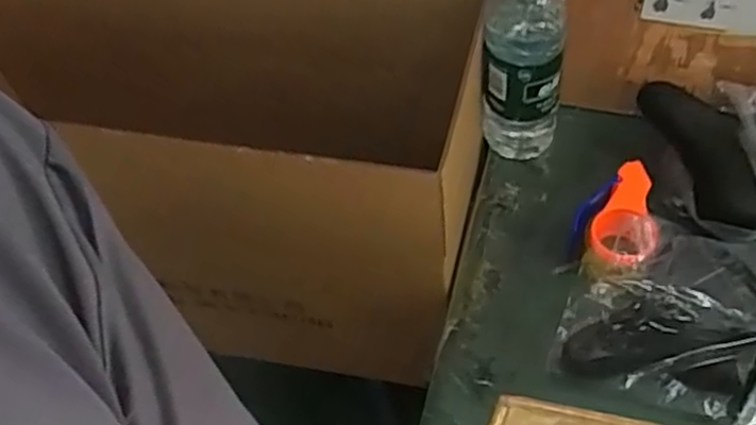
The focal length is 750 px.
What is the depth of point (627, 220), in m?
0.892
